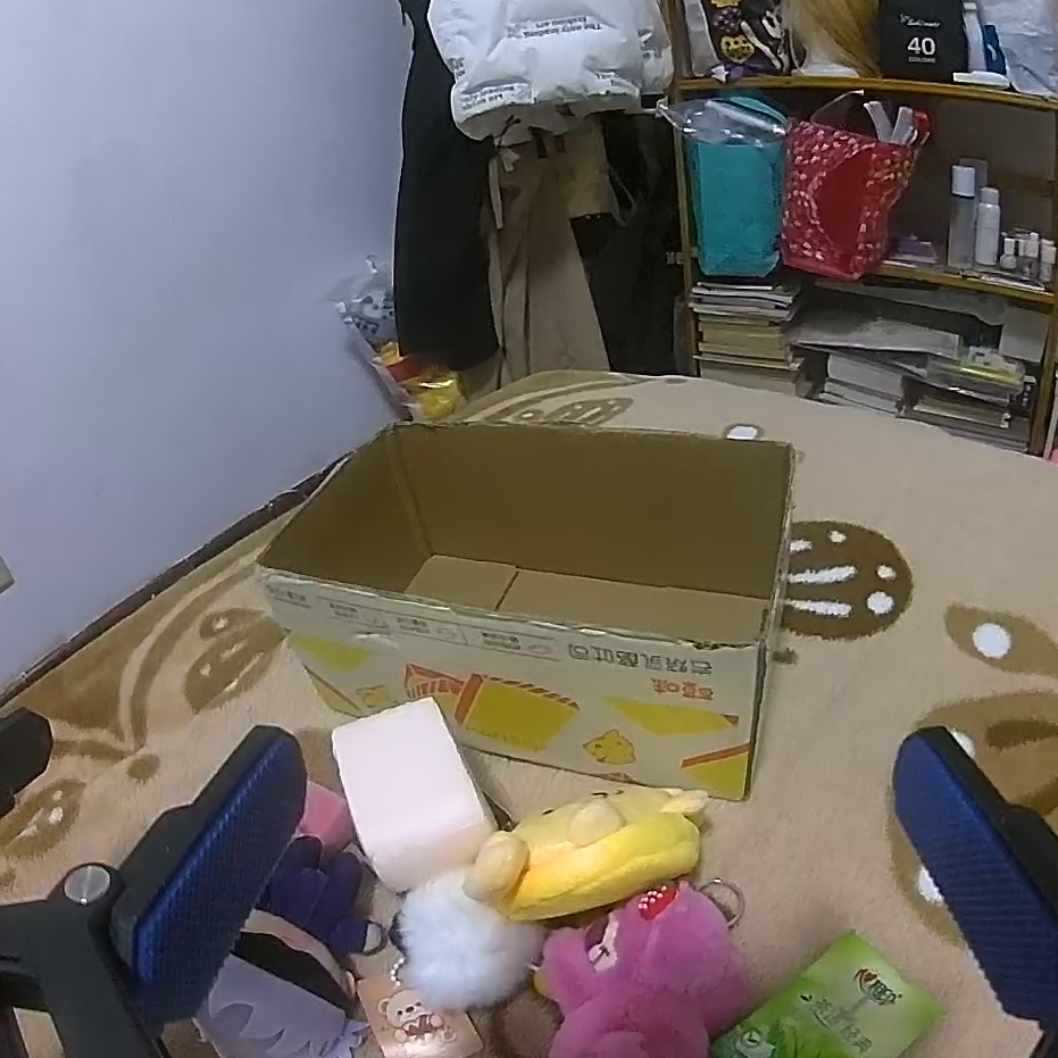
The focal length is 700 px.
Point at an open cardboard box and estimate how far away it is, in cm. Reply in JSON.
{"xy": [535, 641], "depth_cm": 27.8}
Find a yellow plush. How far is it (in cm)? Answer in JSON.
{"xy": [592, 851], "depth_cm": 22.8}
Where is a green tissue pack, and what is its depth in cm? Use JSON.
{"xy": [825, 1033], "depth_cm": 19.5}
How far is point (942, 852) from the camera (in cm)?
8.5
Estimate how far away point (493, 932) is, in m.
0.234
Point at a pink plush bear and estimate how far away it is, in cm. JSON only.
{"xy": [632, 1016], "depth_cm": 19.8}
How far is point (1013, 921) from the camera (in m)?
0.065
